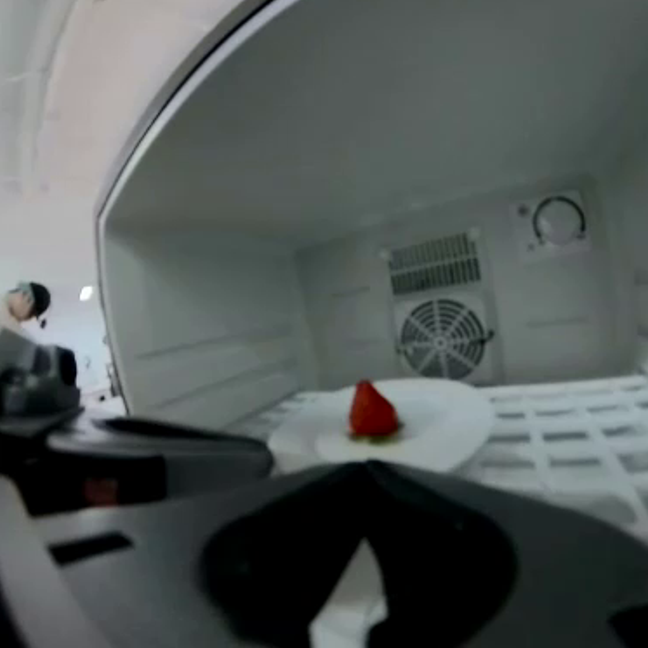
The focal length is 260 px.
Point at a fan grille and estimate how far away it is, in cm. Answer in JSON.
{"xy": [443, 337], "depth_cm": 23.8}
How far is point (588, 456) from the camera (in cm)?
10.0
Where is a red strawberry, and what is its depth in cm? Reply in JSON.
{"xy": [374, 417], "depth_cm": 16.6}
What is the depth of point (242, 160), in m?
0.12
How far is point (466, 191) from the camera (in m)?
0.20
